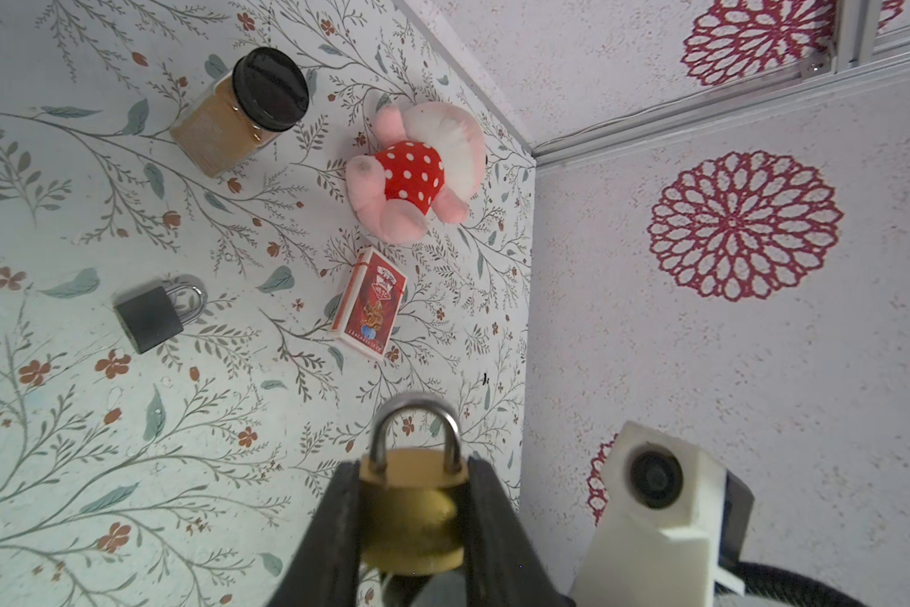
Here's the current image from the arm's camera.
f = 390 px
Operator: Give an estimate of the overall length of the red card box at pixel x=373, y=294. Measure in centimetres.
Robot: Somewhere around 8.9 cm.
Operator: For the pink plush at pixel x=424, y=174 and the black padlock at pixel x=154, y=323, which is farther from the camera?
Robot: That's the pink plush.
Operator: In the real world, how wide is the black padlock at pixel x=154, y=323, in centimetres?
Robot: Probably around 3.2 cm.
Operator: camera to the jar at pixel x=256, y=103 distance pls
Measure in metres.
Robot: It's about 0.224 m away.
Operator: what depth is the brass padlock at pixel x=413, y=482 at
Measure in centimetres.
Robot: Roughly 8.2 cm from the viewpoint.
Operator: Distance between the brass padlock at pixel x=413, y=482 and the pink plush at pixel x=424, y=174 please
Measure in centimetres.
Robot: ~32.8 cm
